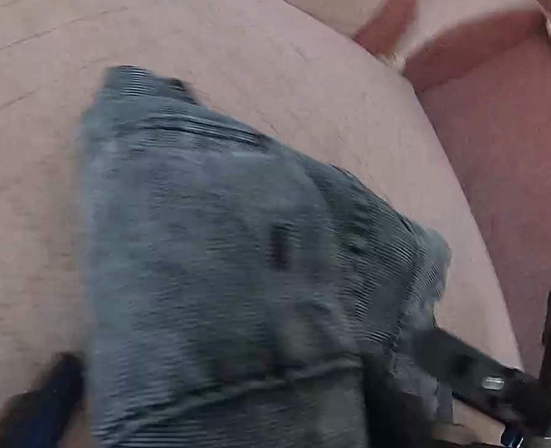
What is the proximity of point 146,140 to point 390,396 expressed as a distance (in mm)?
99

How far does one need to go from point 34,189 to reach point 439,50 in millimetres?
699

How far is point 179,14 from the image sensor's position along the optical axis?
0.249m

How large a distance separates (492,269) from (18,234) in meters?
0.559

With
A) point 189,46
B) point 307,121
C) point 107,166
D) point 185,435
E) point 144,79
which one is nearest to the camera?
point 185,435

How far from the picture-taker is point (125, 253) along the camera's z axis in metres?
0.090

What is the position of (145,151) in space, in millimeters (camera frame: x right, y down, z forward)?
(-38, -22, 105)

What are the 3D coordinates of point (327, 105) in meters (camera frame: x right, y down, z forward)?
(0.049, -0.106, 0.327)

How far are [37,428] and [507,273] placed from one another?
642 mm

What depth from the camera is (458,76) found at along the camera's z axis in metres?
0.661

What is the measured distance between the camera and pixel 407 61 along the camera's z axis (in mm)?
622

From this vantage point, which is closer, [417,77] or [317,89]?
[317,89]

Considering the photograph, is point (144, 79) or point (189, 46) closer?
point (144, 79)

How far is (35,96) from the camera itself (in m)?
0.137

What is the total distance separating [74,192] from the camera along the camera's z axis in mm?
131

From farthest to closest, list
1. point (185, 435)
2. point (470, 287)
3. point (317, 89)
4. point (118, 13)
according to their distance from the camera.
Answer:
point (470, 287) → point (317, 89) → point (118, 13) → point (185, 435)

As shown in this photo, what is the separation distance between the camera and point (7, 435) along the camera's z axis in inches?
2.22

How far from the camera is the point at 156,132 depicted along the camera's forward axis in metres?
0.110

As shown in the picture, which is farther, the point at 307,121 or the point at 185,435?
the point at 307,121

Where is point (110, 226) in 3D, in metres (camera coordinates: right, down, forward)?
(-0.044, 0.000, 0.094)

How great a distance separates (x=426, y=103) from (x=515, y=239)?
0.321 meters

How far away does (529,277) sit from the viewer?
1.662ft

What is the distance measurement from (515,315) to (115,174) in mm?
614
